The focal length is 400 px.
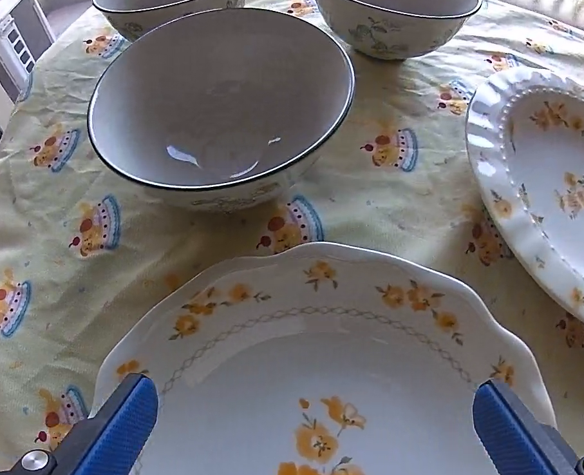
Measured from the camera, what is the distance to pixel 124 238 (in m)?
0.216

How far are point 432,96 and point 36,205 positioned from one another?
0.947 feet

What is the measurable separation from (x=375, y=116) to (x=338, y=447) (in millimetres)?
204

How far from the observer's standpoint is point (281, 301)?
17.8cm

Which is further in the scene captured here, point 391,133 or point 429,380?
point 391,133

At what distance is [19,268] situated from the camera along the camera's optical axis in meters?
0.205

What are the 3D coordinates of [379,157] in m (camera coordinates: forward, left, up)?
(0.241, -0.054, 0.050)

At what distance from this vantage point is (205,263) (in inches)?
8.17

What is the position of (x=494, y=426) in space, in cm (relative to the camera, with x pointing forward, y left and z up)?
(8.6, -5.3, -4.9)

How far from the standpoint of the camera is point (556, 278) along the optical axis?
16.9 centimetres

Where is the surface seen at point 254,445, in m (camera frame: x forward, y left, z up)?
(0.163, 0.018, -0.094)

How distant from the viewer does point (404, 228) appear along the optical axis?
0.708 ft

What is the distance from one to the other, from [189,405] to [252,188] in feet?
0.334

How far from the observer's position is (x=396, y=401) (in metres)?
0.175

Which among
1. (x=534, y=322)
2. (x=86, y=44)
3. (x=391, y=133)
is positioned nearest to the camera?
(x=534, y=322)

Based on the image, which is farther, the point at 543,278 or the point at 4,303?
the point at 4,303

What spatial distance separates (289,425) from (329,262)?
0.077m

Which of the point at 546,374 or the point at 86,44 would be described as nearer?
the point at 546,374

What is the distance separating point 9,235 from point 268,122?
7.20 inches

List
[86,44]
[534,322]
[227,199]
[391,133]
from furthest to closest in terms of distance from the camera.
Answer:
[86,44], [391,133], [534,322], [227,199]

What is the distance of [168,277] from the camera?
0.672 ft

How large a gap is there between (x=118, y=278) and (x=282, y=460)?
12.9 cm

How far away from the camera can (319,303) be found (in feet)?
0.588
